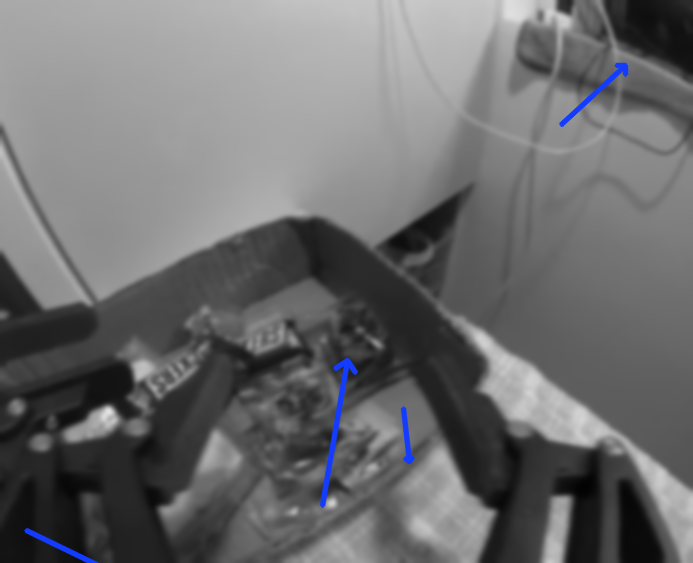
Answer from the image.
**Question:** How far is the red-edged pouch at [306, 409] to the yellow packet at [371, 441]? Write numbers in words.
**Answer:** four centimetres

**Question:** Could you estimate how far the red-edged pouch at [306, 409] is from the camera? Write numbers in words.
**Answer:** seventeen centimetres

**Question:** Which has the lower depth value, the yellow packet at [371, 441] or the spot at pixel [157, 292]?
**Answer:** the yellow packet at [371, 441]

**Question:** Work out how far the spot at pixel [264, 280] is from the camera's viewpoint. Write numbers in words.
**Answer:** twenty-five centimetres

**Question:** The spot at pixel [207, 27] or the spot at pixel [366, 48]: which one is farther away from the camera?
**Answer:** the spot at pixel [366, 48]

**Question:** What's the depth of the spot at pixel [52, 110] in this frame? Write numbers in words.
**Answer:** fifteen centimetres

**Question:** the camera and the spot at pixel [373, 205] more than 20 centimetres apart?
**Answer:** yep

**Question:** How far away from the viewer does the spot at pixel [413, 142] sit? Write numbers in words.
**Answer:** forty-three centimetres

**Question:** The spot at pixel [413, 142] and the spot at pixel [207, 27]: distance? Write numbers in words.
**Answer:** thirty-one centimetres

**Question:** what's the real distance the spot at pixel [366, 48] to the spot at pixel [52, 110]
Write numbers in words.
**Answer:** twenty-nine centimetres

